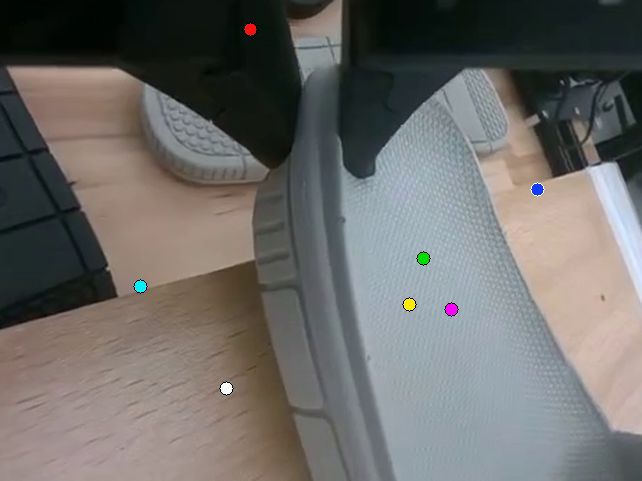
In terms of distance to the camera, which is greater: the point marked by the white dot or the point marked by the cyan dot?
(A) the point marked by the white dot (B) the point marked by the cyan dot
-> B
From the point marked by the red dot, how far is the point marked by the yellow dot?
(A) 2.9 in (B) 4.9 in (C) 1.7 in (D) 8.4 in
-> A
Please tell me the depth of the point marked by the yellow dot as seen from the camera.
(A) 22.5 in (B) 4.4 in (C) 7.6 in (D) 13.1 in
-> B
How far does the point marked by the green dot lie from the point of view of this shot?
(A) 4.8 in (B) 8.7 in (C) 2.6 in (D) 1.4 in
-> A
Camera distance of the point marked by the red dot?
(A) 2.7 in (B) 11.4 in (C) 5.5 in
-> A
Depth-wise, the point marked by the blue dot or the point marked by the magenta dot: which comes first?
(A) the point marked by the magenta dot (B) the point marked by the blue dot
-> A
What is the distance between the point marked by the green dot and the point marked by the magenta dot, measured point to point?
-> 0.6 in
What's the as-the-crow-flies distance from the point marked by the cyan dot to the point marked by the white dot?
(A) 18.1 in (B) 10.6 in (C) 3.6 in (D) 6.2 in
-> D
